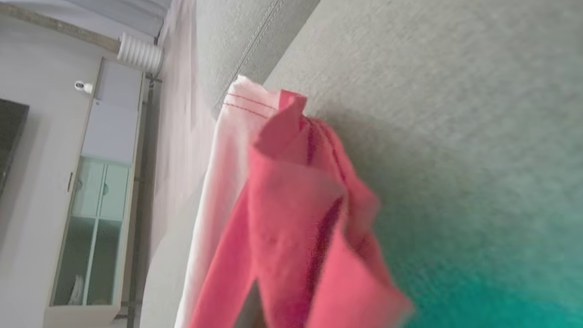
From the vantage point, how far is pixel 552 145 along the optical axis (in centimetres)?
7.5

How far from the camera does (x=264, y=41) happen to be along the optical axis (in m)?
0.406

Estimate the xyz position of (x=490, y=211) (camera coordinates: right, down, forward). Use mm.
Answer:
(52, 12, 83)

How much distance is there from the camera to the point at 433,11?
0.388ft

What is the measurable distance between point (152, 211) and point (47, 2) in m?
2.490

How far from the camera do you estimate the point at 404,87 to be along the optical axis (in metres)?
0.121

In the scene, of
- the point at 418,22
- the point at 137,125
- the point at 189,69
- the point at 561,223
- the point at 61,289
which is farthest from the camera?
the point at 137,125

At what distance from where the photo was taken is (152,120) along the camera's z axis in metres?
3.003

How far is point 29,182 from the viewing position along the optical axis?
7.353 feet

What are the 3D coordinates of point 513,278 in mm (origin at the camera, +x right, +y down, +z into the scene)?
(54, 28, 75)

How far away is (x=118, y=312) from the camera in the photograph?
1.972 m

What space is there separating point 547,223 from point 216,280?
0.378ft

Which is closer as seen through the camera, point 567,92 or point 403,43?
point 567,92

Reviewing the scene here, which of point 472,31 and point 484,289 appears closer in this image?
point 484,289

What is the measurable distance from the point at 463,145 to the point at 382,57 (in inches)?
2.29

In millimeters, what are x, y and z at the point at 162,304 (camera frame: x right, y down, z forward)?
(-143, 157, 363)

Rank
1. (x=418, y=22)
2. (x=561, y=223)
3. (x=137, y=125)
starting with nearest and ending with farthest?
(x=561, y=223), (x=418, y=22), (x=137, y=125)

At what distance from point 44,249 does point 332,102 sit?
2524 mm

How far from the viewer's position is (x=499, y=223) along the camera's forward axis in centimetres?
8.1

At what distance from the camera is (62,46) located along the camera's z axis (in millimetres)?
3002

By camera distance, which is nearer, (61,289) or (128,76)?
(61,289)

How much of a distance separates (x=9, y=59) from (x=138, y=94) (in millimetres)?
1000

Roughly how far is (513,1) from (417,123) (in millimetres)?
43
